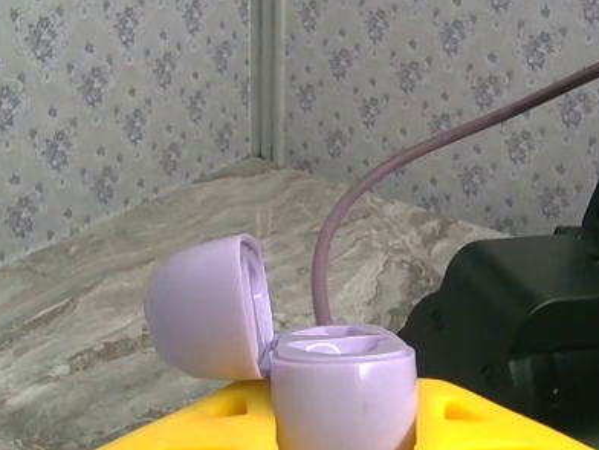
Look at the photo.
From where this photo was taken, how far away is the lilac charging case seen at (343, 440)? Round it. Looks like 0.07 m.
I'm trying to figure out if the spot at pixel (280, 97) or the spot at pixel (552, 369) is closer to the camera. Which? The spot at pixel (552, 369).
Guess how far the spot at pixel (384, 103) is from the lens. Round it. I'd estimate 0.87 m.
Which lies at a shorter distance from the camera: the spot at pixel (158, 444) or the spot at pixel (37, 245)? The spot at pixel (158, 444) is closer.
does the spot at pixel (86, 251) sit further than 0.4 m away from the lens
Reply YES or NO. YES
